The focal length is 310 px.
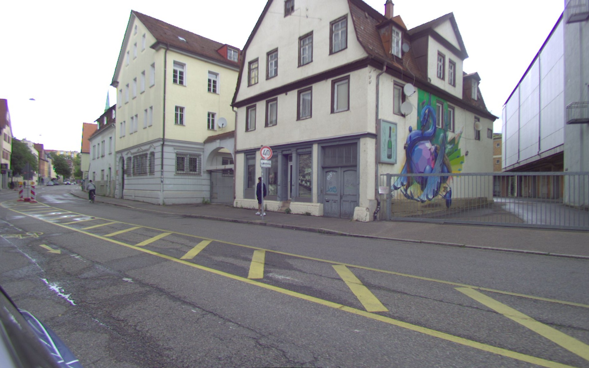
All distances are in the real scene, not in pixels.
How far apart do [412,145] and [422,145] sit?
3.40 ft

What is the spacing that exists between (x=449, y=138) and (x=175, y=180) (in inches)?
718

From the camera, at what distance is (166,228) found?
998 centimetres

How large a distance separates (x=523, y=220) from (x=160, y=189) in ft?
67.9

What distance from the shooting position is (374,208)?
42.4 ft

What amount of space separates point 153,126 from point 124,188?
860 cm

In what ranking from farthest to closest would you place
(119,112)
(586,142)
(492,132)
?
(119,112), (492,132), (586,142)

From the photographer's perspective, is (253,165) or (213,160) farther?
(213,160)

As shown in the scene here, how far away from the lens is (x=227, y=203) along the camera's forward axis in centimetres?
2160

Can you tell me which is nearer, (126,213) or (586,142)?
(126,213)

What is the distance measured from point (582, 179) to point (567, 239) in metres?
14.8

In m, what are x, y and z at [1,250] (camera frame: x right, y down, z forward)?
(-6.13, 1.39, 6.50)

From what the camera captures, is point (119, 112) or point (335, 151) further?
point (119, 112)

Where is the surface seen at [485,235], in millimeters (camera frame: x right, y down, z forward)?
(5991, 1550, 9367)

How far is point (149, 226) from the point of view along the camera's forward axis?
10.5 metres

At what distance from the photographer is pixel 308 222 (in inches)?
480

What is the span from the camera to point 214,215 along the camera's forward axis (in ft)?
48.6

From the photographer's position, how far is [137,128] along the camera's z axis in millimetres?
24861

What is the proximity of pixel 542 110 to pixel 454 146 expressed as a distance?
22.8 meters

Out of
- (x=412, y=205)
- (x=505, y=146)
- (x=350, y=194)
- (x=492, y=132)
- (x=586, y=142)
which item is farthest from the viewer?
(x=505, y=146)

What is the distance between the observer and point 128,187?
26569mm

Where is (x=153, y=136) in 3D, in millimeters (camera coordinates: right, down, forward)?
(-9759, -3232, 21966)

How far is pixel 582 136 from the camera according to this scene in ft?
62.6
